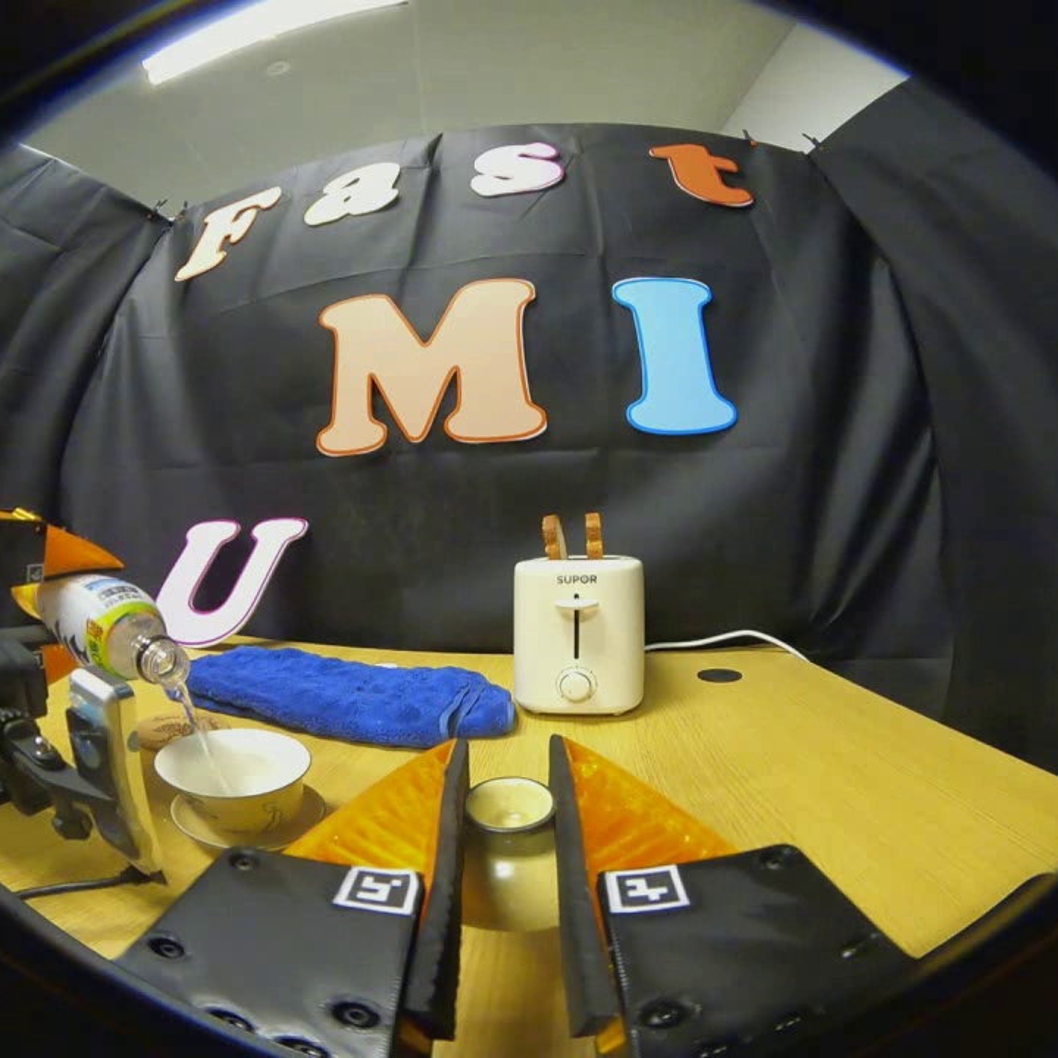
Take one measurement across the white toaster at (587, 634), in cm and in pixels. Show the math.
Actual span ≈ 12.4 cm
Endpoints: (515, 634), (642, 634)
Span in the image = 642 − 515 = 127 px
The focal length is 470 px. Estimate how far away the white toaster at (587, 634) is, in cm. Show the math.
Distance = focal length × actual span ÷ span in the image = 470 × 12.4 ÷ 127 = 45.9 cm
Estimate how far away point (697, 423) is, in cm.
63.8
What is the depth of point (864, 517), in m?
0.57
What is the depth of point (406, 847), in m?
0.08
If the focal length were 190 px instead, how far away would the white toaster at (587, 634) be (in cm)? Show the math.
Distance = focal length × actual span ÷ span in the image = 190 × 12.4 ÷ 127 = 18.6 cm
